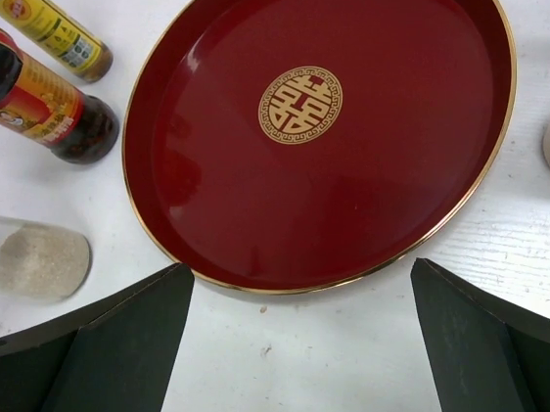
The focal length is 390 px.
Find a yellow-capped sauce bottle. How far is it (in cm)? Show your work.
Location: (25, 8)
Endpoints: (38, 45), (64, 12)
Apparent size = sqrt((64 - 38)^2 + (45 - 12)^2) = 42 px
True size: about 3.8 cm
Depth = focal length * true size / apparent size = 390 * 3.8 / 42 = 35.3 cm
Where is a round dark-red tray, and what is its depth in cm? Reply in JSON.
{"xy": [315, 122], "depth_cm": 29.3}
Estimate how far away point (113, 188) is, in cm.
34.4
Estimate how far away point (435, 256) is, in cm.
24.1
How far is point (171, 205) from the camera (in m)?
0.312
